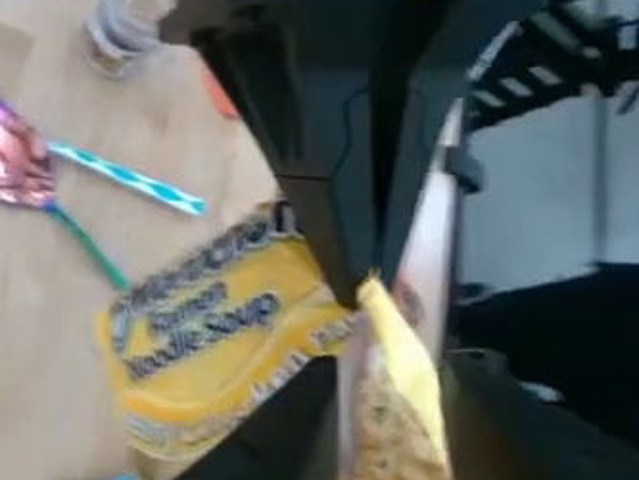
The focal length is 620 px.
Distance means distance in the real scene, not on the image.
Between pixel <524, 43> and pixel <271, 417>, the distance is 0.750 m.
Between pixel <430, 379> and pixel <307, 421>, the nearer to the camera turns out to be pixel <307, 421>.
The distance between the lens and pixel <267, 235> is 0.157 m.
